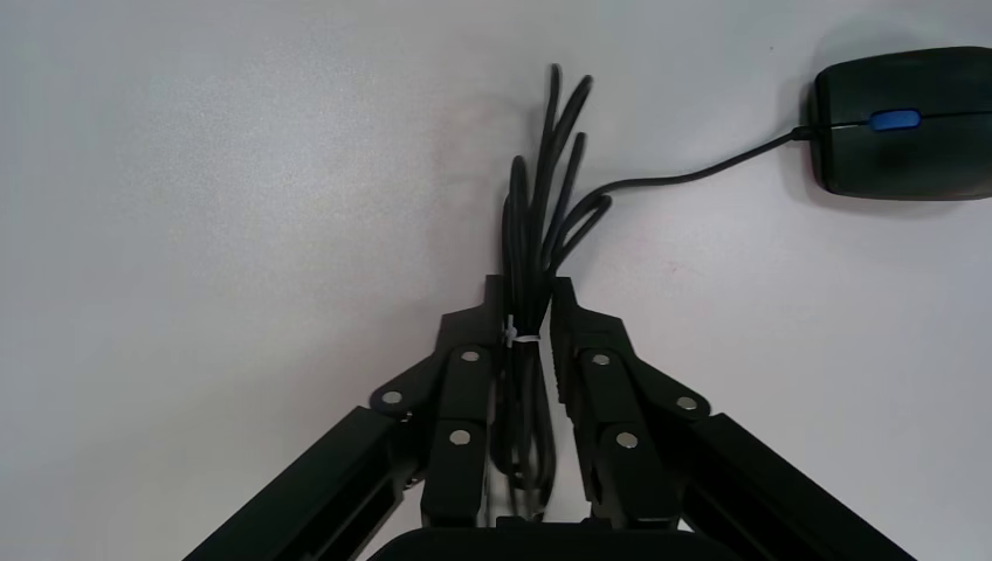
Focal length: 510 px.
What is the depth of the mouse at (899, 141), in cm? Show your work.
True size ~ 5.3 cm
Opposite edges: (899, 53), (899, 199)
Size in pixels = 199 - 53 = 146 px
Distance = focal length * true size / size in pixels = 510 * 5.3 / 146 = 18.5 cm
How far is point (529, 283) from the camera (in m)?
0.157
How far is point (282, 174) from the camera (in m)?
0.169
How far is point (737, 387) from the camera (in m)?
0.191
